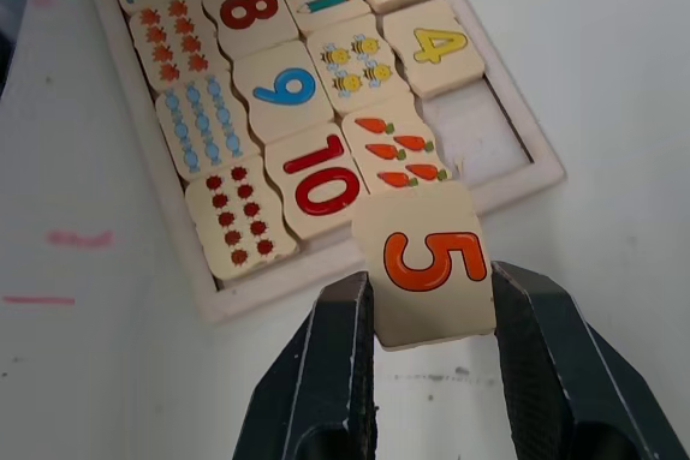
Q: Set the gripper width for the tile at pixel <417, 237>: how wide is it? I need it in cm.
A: 2.5
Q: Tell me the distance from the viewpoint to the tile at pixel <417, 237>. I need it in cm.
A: 10.1
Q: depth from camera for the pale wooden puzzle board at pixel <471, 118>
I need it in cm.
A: 16.5
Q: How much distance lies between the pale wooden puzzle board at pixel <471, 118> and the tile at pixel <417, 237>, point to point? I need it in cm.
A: 8.2
